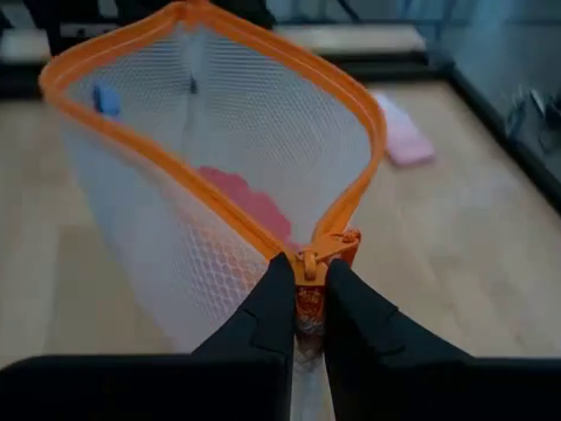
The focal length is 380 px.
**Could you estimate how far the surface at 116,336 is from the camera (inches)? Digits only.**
13.1

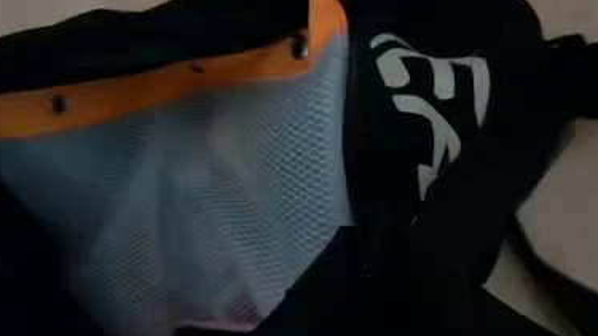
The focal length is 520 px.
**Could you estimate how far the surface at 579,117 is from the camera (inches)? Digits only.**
14.7

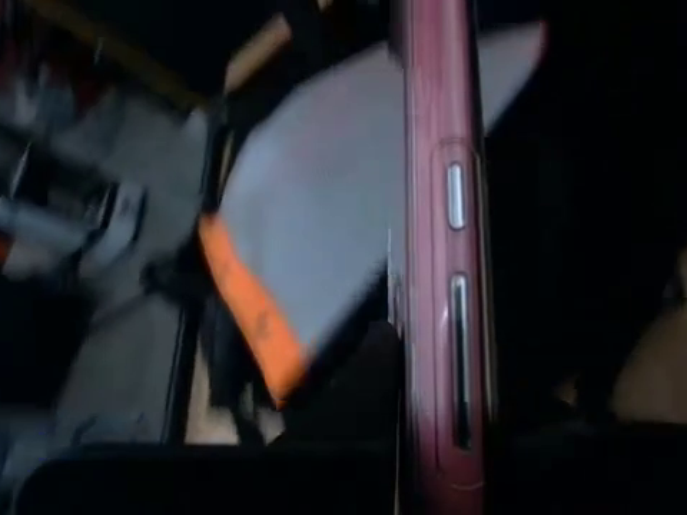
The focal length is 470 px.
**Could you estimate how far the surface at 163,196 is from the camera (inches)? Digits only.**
128.1

